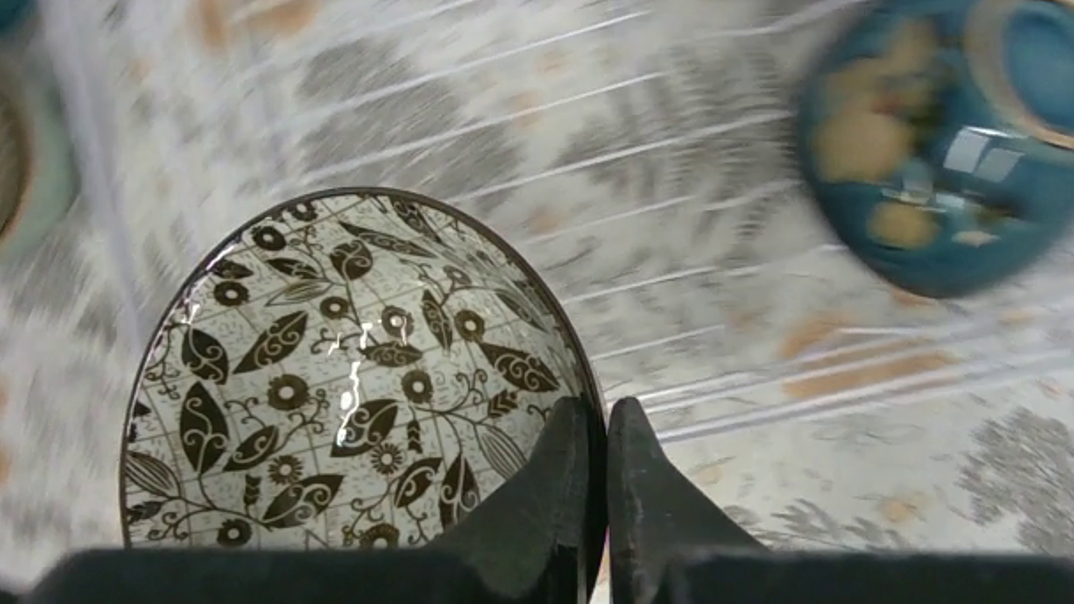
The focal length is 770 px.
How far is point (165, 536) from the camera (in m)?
0.171
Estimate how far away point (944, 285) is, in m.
0.277
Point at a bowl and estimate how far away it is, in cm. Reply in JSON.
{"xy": [958, 99], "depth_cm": 24.4}
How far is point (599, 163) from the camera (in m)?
0.381
